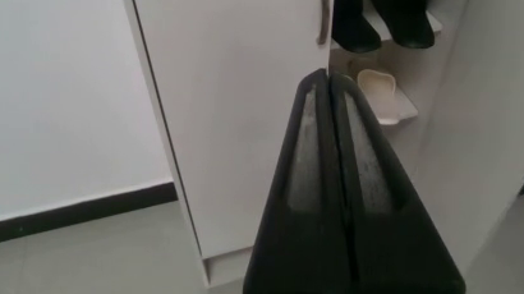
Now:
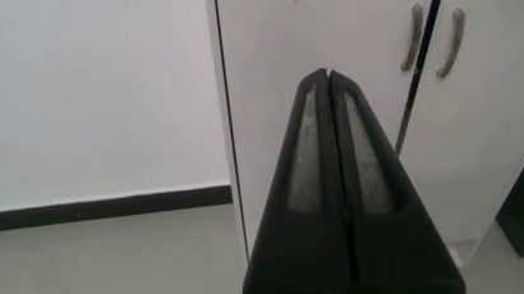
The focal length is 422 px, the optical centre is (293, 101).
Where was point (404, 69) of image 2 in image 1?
[320, 43]
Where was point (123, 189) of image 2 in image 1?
[67, 198]
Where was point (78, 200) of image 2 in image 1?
[19, 214]
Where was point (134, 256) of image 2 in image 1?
[86, 263]
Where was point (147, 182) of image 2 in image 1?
[92, 187]
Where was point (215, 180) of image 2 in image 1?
[158, 178]
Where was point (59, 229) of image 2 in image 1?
[1, 247]
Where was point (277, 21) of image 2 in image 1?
[194, 5]
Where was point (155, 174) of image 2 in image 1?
[99, 178]
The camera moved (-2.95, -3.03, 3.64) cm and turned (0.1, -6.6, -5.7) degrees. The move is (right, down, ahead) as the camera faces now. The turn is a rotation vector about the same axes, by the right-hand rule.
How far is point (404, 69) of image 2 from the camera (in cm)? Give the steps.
Same point in image 1: (320, 43)
Lens distortion: small
With the camera's turn undone = (320, 43) rotated by (-0.1, 6.6, 5.7) degrees = (375, 48)
Parallax in x = 375 - 404 = -29 px
Pixels from centre = 375 - 293 = 82 px
Depth = (focal length * move right - pixels from centre * move ahead) / parallax = (422 * (-2.95) - 82 * 3.64) / (-29) = (-1244.9 - 298.48) / (-29) = -1543.38 / (-29) = 53.2 cm
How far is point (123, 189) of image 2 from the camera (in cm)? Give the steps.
Same point in image 1: (67, 198)
Lens distortion: small
With the camera's turn undone = (67, 198) rotated by (-0.1, 6.6, 5.7) degrees = (118, 174)
Parallax in y = 174 - 189 = -15 px
Pixels from centre = 174 - 101 = 73 px
Depth = (focal length * move down - pixels from centre * move ahead) / parallax = (422 * (-3.03) - 73 * 3.64) / (-15) = (-1278.66 - 265.72) / (-15) = -1544.38 / (-15) = 103.0 cm
